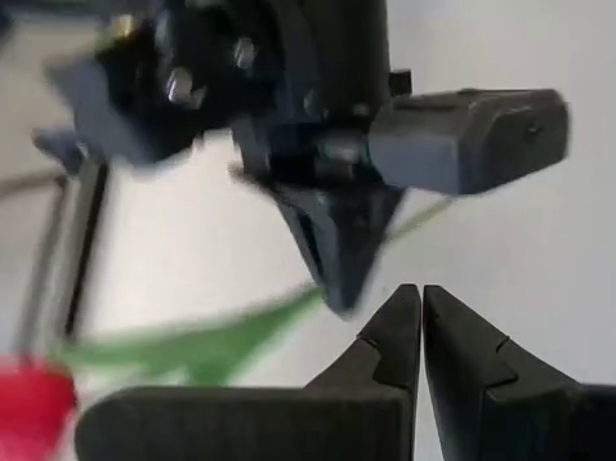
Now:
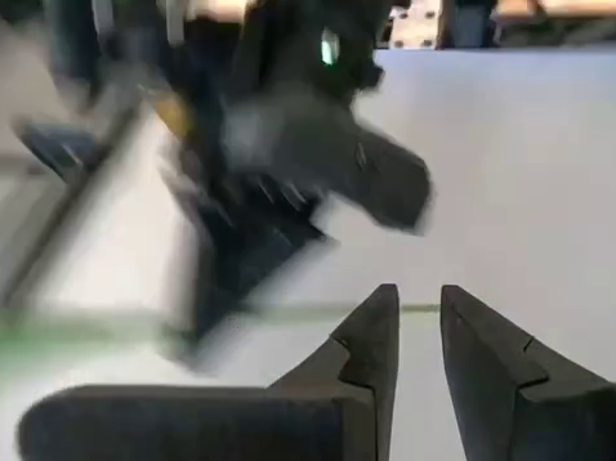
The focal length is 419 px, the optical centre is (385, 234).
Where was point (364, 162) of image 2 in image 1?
moved
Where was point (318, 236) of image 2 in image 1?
moved
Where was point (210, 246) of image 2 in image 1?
moved
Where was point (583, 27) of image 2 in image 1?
out of view
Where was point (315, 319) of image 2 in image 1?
hidden
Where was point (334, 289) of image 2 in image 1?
hidden
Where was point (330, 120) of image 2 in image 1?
moved
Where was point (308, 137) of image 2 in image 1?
moved
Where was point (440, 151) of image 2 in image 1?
hidden
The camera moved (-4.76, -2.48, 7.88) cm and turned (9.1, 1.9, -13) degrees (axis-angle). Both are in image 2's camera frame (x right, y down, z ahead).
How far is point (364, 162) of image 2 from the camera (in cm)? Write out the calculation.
In image 1: it moved, so can't triangulate
Estimated depth ~ 10.7 cm
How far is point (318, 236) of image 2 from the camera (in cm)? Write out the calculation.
In image 1: it moved, so can't triangulate
Estimated depth ~ 16.7 cm
